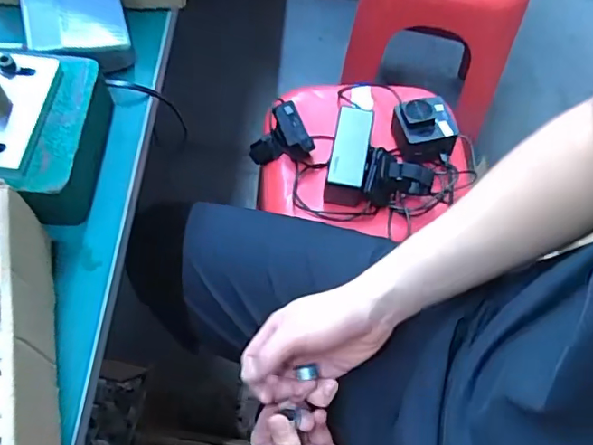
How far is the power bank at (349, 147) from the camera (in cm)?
69.9
